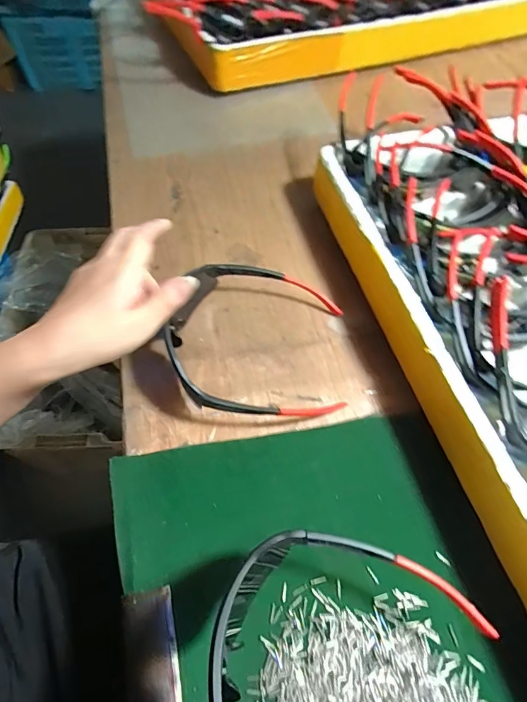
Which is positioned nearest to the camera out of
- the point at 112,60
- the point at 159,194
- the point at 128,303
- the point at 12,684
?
the point at 128,303

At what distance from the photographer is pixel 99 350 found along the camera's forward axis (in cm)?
27.3

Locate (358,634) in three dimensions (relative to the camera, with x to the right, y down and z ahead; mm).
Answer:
(67, 202, 285)

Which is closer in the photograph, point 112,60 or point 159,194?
point 159,194

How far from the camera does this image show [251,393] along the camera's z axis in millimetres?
387

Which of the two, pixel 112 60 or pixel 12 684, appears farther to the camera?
pixel 112 60

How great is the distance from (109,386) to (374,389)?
696mm

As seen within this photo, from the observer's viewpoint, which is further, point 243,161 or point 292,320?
point 243,161

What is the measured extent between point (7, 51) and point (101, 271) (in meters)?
1.76

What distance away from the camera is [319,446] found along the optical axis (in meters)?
0.36

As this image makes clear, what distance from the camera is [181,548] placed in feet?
1.01

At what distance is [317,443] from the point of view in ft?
1.19

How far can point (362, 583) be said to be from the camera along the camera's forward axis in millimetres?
306

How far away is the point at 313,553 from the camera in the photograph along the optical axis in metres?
0.31

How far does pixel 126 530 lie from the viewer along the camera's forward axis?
31.3cm

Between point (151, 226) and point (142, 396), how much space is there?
15.4 centimetres

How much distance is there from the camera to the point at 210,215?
1.690ft

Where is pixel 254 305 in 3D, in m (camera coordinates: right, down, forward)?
(-0.010, -0.049, 0.446)

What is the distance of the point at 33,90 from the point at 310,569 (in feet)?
7.06

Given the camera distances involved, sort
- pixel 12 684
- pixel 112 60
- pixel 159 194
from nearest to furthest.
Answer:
pixel 12 684 < pixel 159 194 < pixel 112 60

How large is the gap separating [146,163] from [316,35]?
1.038ft

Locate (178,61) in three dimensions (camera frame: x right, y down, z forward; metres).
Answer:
(-0.131, -0.438, 0.643)

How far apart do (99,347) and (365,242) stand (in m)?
0.28
